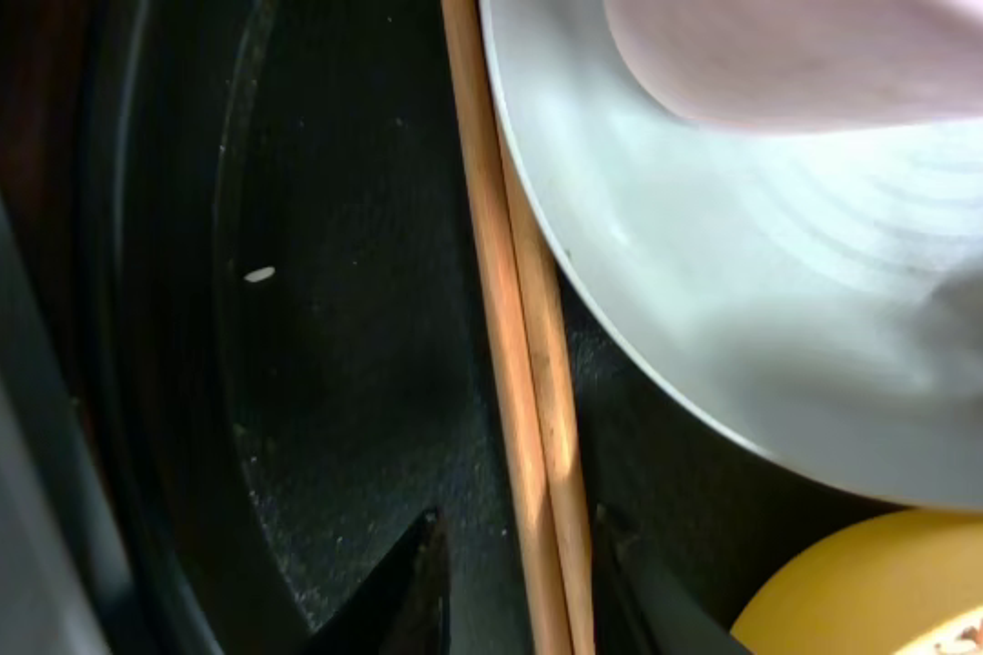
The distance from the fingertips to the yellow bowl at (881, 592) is 62 mm.
